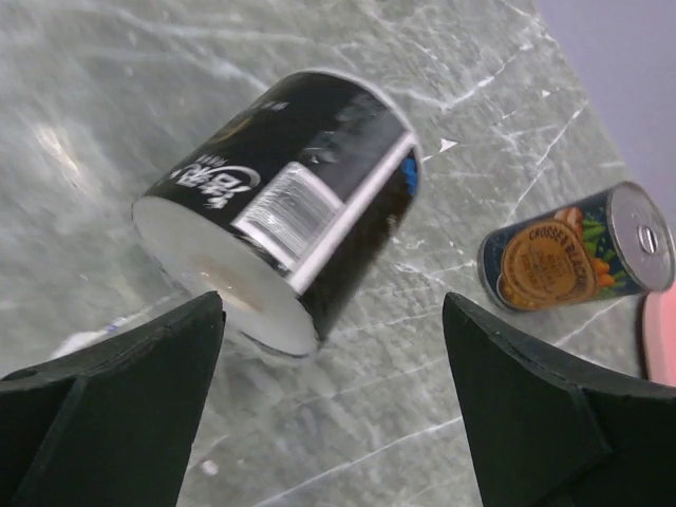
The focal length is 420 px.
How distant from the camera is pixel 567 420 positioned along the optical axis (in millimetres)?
64

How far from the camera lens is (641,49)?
1.534ft

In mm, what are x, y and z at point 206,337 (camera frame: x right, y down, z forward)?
(-44, 27, 132)

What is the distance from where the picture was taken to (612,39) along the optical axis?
0.481 m

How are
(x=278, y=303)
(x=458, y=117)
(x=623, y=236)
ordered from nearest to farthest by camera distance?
(x=278, y=303) → (x=623, y=236) → (x=458, y=117)

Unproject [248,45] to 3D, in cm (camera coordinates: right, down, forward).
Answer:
(-6.6, -14.0, 28.2)

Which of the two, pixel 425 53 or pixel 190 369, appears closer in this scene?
pixel 190 369

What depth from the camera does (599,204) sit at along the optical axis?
10.27 inches

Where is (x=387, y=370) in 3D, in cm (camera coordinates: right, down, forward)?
(2.7, 7.7, 27.0)

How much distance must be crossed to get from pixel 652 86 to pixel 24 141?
597mm

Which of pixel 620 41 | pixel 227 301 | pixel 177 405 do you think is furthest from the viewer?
pixel 620 41

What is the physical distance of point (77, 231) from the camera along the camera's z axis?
0.666 ft

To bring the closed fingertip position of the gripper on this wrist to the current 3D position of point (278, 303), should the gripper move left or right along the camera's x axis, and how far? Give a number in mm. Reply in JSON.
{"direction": "left", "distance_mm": 20}

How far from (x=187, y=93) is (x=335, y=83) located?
4.58 inches

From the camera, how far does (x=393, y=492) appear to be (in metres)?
0.251

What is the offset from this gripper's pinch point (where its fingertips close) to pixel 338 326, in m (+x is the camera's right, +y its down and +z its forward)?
(0.001, 0.029, 0.112)

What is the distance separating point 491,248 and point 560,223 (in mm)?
60

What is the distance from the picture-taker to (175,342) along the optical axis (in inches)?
4.26

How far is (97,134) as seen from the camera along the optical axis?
219 millimetres

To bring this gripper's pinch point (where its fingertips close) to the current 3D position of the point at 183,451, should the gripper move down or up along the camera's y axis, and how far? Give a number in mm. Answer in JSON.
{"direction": "down", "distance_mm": 37}

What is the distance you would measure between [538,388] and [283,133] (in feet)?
0.419

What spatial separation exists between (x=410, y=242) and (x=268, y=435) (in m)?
0.163

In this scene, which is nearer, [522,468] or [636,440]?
[636,440]

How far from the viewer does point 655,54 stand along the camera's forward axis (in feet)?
1.515

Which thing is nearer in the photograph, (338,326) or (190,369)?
(190,369)

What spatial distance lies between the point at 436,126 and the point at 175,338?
1.008ft

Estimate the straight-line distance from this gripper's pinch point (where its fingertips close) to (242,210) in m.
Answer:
0.045
